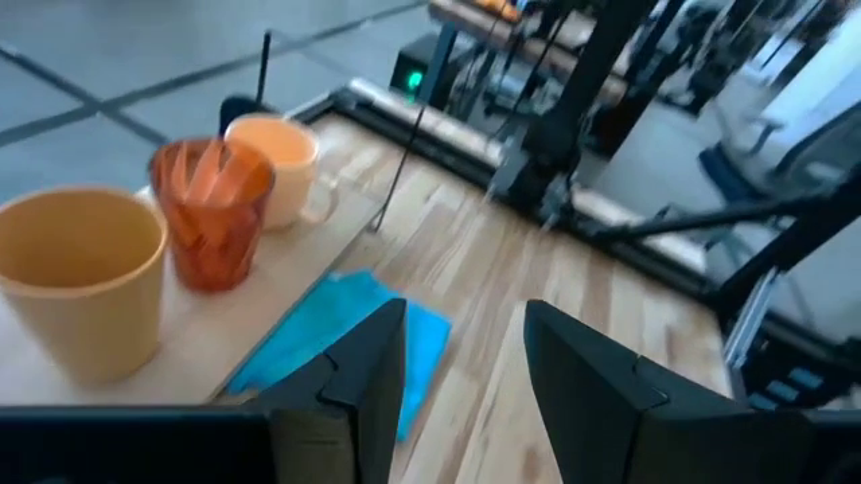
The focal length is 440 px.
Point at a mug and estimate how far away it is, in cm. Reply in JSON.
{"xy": [271, 133], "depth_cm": 44.7}
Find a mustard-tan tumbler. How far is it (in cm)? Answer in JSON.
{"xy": [82, 233], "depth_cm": 27.7}
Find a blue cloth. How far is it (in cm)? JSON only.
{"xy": [347, 296], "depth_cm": 46.7}
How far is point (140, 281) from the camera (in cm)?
24.6
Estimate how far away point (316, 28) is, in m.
3.217
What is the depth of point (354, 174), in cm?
65.6
